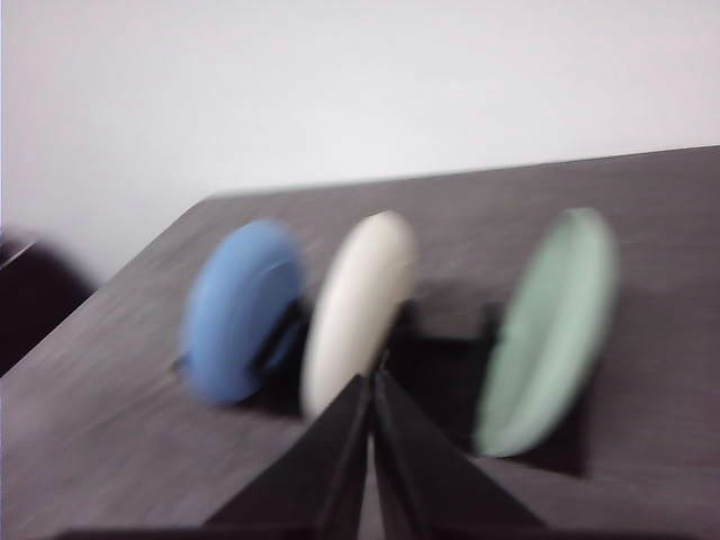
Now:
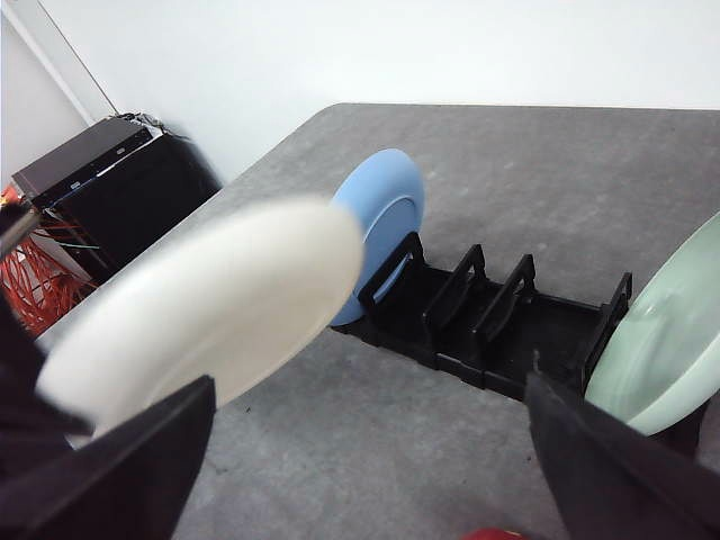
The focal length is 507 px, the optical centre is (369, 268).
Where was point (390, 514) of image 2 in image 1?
out of view
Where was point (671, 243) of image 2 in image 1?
[526, 275]
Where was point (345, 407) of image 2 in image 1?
hidden
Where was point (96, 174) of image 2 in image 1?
out of view
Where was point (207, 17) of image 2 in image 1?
[69, 125]
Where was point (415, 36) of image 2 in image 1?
[280, 125]
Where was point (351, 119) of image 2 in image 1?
[229, 207]
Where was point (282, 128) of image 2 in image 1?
[160, 225]
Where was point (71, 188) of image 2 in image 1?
out of view
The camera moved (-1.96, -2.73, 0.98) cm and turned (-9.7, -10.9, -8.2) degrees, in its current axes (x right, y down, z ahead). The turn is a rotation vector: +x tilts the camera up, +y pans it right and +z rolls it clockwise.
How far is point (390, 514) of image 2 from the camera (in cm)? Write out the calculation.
In image 1: out of view, so can't triangulate
Estimated depth ≈ 41.9 cm
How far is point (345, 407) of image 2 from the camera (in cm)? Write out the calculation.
In image 1: hidden, so can't triangulate
Estimated depth ≈ 51.4 cm
